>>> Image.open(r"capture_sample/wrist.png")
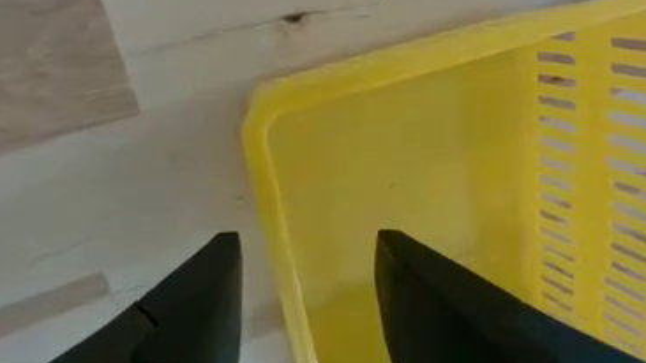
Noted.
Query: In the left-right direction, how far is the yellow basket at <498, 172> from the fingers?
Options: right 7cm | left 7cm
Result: right 7cm
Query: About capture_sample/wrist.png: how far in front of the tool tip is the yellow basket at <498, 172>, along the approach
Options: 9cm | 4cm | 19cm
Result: 9cm
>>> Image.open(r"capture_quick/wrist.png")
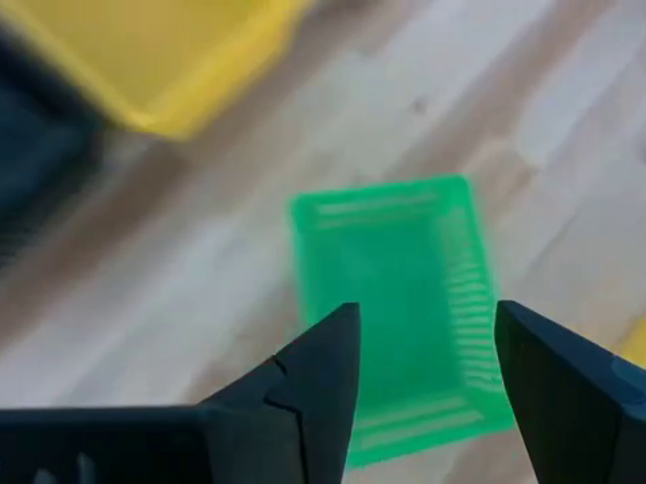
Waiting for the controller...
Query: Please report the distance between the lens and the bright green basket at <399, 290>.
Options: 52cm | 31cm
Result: 31cm
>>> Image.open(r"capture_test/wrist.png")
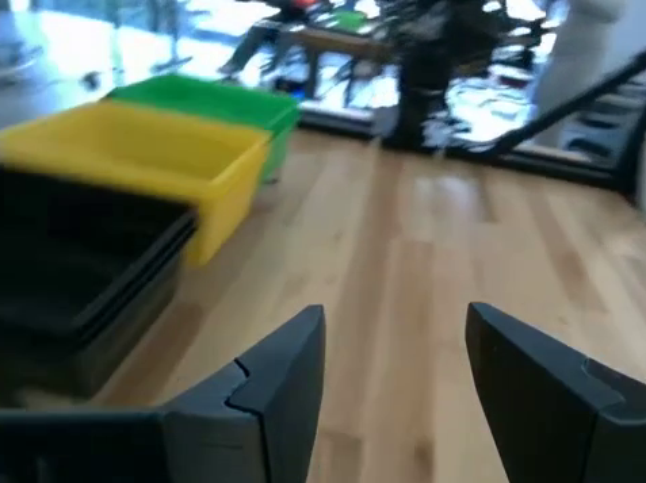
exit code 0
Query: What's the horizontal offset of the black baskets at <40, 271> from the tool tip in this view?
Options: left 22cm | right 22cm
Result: left 22cm
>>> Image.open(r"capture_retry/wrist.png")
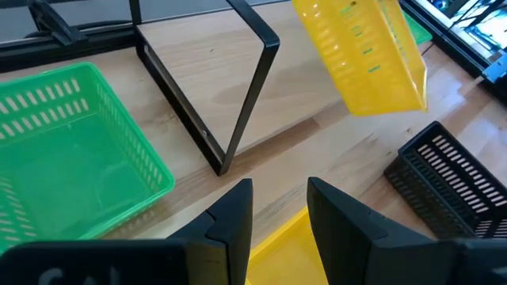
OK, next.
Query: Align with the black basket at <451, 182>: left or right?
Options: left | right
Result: right
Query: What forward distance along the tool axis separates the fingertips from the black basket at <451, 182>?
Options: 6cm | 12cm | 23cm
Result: 23cm
